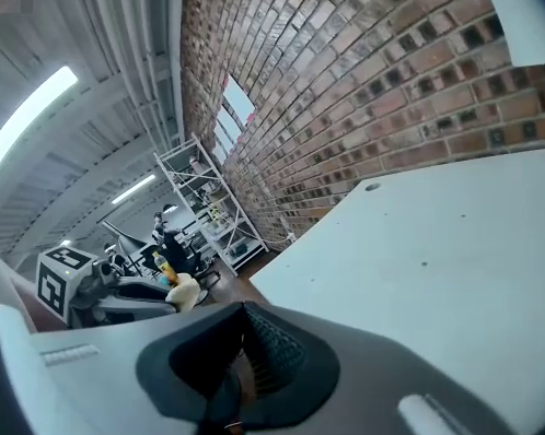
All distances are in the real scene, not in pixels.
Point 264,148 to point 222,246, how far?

180 centimeters or so.

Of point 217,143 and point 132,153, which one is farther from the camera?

Point 132,153 lies farther out.

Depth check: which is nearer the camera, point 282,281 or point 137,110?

The nearer one is point 282,281.

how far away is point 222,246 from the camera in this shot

The camera is 245 centimeters from point 222,246.

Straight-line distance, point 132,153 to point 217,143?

Best guess: 228 centimeters.

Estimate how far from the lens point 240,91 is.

88 centimeters.

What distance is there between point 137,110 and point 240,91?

I get 164 centimeters.

